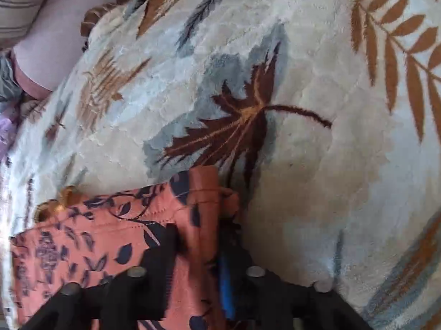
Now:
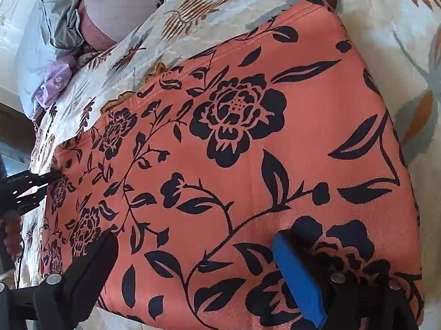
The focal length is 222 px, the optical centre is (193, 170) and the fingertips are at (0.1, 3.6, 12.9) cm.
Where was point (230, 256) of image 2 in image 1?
out of view
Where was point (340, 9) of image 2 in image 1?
[267, 154]
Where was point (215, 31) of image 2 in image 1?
[116, 140]
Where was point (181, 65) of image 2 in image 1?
[76, 213]
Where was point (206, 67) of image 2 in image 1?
[91, 236]
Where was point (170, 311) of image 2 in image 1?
out of view
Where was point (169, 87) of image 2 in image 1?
[71, 238]
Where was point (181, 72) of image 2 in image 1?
[75, 225]
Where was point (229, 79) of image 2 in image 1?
[110, 274]
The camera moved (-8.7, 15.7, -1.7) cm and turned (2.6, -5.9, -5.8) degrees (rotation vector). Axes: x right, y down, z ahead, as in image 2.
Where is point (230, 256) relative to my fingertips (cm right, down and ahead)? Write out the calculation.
Match in image 1: out of view, so can't triangulate
Depth by eye ≈ 11.2 cm
Right of the camera ≈ 2.0 cm
Down from the camera ≈ 4.6 cm
From the fingertips = (right, down, depth) - fingertips = (2.0, 4.6, 11.2) - (0.1, 3.6, 12.9) = (1.9, 1.0, -1.7) cm
Would closing now pinch that exact spot? yes
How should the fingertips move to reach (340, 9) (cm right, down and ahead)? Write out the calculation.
Match in image 1: (267, 154)
Lens distortion: too large to triangulate
Depth by eye ≈ 13.5 cm
Right of the camera ≈ 14.2 cm
Down from the camera ≈ -15.7 cm
From the fingertips = (right, down, depth) - fingertips = (14.2, -15.7, 13.5) - (0.1, 3.6, 12.9) = (14.1, -19.3, 0.6) cm
Would closing now pinch that exact spot? no
